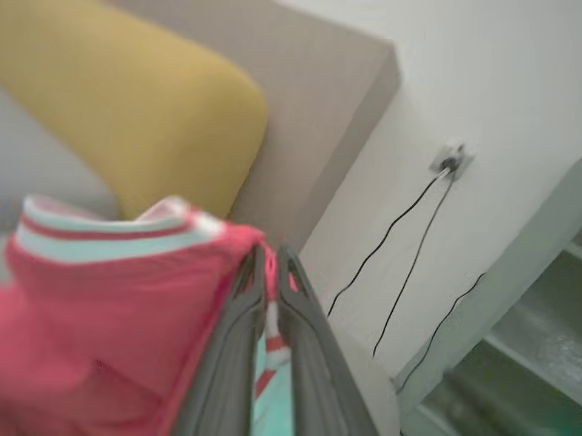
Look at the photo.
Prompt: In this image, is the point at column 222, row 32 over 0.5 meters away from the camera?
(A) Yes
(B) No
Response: (A)

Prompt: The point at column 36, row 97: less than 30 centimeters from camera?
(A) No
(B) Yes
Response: (A)

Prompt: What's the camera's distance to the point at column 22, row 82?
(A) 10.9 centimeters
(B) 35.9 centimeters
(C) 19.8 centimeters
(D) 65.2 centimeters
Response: (D)

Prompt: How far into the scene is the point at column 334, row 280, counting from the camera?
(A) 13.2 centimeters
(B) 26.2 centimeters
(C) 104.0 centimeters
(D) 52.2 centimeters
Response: (C)

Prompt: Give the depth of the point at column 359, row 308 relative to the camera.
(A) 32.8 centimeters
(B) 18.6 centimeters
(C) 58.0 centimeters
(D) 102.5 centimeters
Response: (D)

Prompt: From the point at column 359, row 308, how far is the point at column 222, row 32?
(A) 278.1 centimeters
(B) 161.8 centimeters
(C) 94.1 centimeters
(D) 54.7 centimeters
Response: (C)

